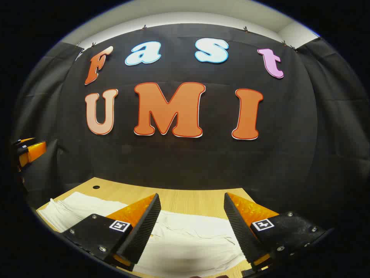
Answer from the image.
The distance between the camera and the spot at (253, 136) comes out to 24.1 inches.
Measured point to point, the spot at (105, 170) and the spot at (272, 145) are 42.3 inches apart.
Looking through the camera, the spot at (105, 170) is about 25.4 inches away.
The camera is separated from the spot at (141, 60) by 21.4 inches.
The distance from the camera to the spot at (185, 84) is 21.8 inches.
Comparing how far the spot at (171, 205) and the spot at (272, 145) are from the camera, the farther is the spot at (272, 145).
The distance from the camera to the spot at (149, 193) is 25.2 inches.
